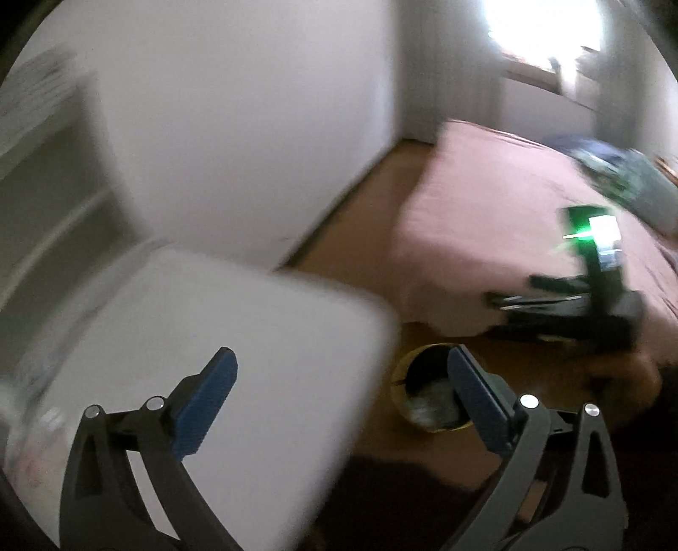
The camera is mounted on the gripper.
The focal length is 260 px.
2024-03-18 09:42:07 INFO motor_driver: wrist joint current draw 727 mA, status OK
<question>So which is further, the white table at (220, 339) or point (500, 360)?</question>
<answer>point (500, 360)</answer>
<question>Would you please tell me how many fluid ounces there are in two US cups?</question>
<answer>16 fluid ounces</answer>
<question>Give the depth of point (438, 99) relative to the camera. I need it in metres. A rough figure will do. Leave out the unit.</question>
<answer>2.06</answer>
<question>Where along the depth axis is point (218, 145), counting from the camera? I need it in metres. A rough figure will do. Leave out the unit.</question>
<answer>0.63</answer>
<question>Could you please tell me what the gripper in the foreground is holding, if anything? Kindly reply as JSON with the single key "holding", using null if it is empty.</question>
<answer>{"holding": null}</answer>
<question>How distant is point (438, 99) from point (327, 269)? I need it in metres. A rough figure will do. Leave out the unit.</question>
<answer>2.21</answer>
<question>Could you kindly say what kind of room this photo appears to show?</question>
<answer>A bedroom</answer>
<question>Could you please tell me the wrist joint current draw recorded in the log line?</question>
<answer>727 mA</answer>
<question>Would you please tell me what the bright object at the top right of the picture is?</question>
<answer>A window</answer>
